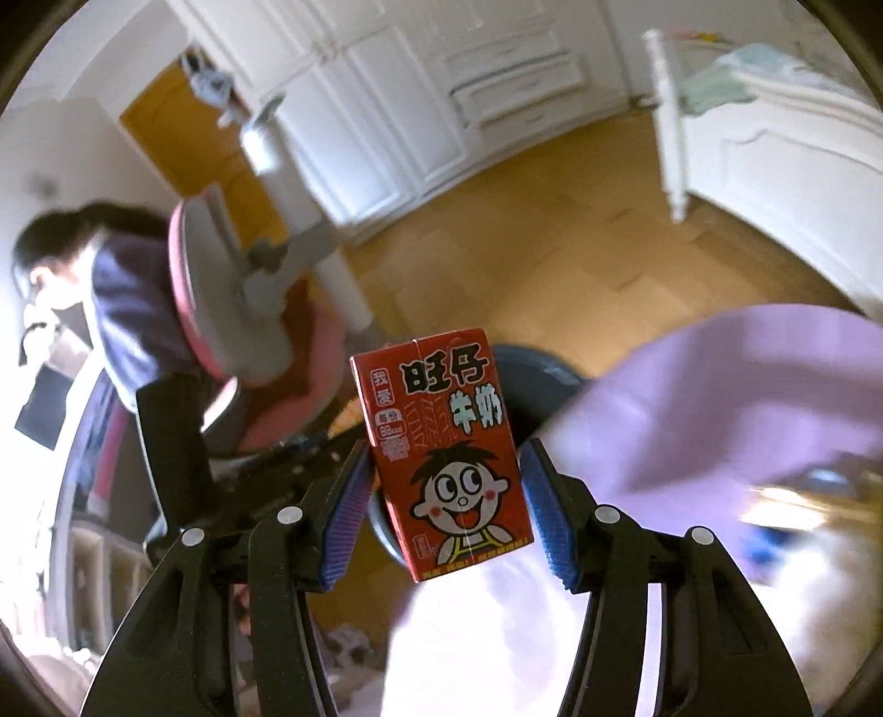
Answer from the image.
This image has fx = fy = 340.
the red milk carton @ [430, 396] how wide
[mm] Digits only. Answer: 49
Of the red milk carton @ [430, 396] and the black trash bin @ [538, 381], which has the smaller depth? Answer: red milk carton
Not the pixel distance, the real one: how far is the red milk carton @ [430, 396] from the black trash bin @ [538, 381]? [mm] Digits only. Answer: 306
